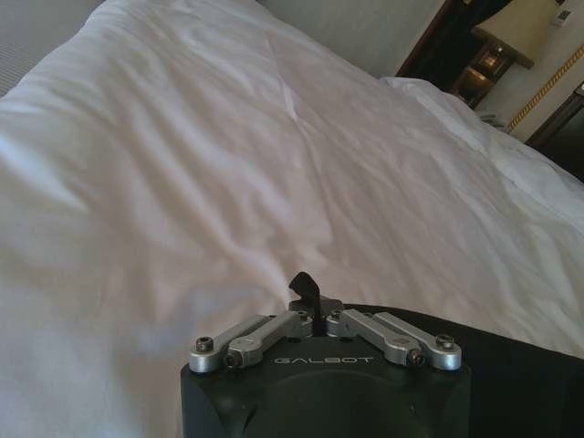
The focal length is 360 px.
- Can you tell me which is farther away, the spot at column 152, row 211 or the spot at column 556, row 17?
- The spot at column 556, row 17.
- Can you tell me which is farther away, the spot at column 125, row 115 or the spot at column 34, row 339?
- The spot at column 125, row 115.
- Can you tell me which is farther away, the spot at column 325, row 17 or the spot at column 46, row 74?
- The spot at column 325, row 17.
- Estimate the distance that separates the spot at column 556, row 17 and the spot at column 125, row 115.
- 281.8 cm.
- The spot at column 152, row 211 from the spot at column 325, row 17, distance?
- 335.2 cm.
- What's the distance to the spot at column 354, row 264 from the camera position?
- 32.5 cm.
